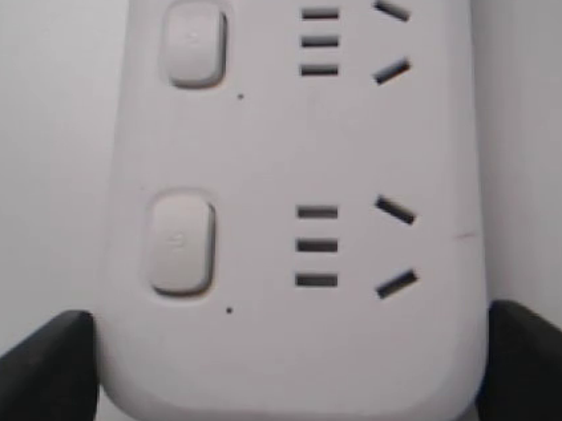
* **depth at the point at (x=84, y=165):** 16 centimeters.
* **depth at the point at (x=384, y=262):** 11 centimeters.
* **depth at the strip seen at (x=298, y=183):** 12 centimeters.
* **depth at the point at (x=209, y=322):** 11 centimeters.
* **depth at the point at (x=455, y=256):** 11 centimeters.
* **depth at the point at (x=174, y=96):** 13 centimeters.
